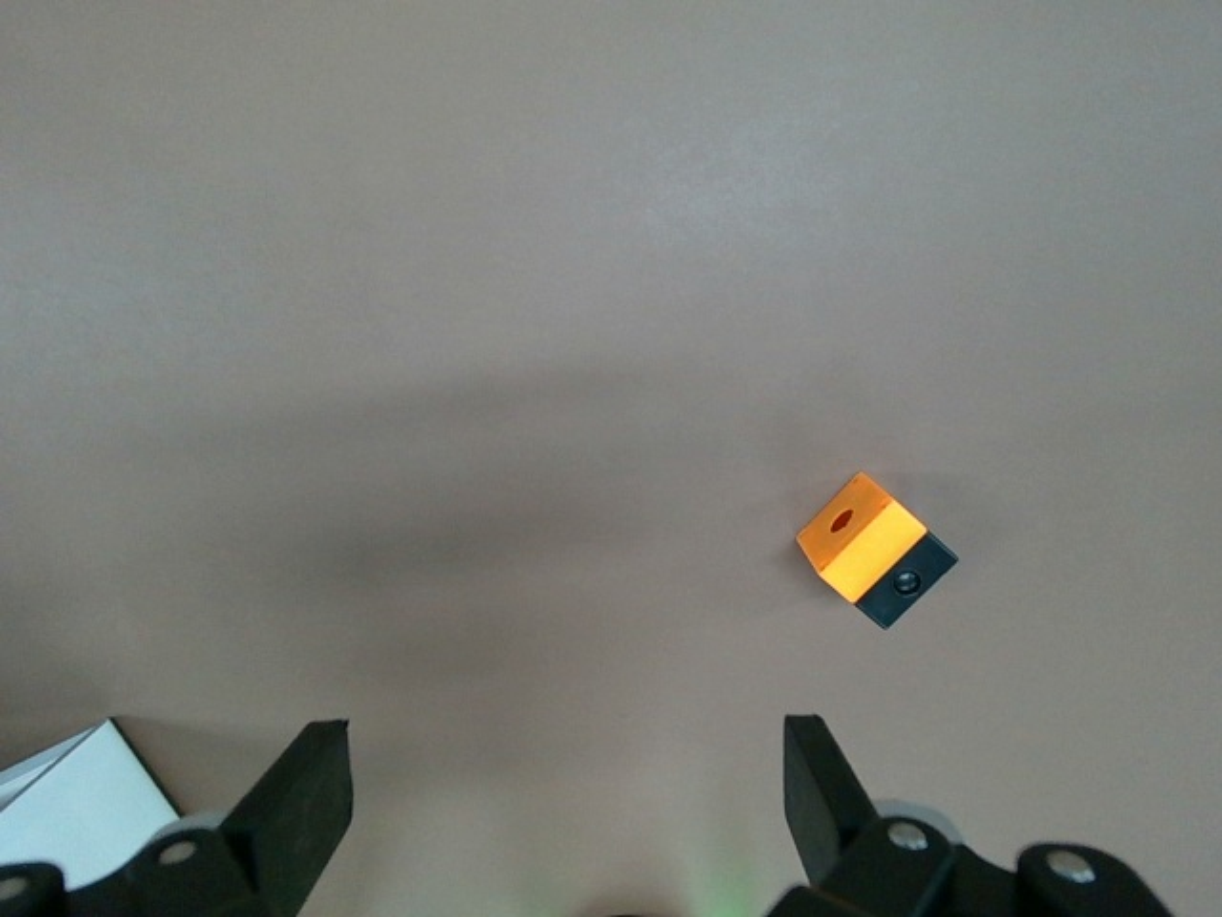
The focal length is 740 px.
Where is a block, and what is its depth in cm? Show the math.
Position in the image: (863, 543)
Endpoints: (827, 506), (918, 596)
Apparent size = √((918 - 827)² + (596 - 506)²) = 128 px
True size ≈ 9.0 cm
Depth = focal length × true size / apparent size = 740 × 9.0 / 128 = 52.0 cm
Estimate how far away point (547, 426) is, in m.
0.556
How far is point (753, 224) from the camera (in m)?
0.518
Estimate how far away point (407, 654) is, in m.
0.604
